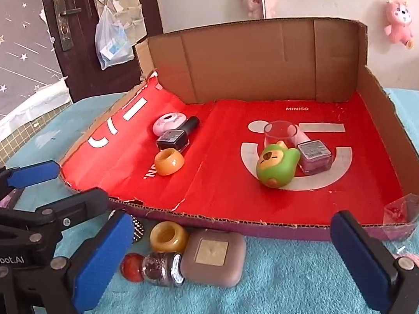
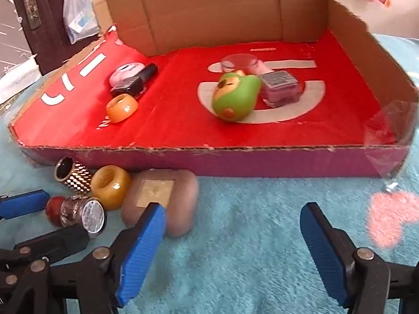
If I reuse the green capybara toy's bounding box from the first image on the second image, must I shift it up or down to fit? up
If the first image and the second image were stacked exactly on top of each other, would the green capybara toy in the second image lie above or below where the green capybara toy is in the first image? above
